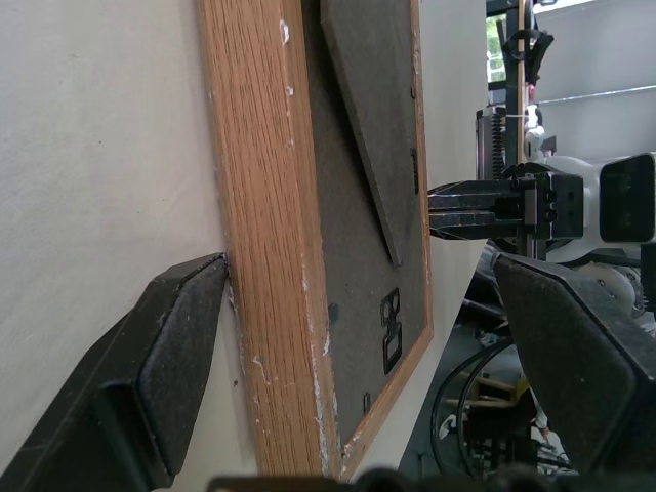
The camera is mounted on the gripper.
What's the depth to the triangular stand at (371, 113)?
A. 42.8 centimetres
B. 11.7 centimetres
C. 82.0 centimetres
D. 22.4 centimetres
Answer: B.
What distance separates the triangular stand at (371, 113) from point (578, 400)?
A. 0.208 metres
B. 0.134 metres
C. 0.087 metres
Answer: C.
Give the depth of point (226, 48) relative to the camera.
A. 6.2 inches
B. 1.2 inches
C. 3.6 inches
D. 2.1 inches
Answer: C.
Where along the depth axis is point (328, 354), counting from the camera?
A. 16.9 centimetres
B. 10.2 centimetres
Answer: B.
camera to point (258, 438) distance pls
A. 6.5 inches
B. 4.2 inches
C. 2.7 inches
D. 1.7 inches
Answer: B.
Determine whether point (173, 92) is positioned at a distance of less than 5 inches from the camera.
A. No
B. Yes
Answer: B.
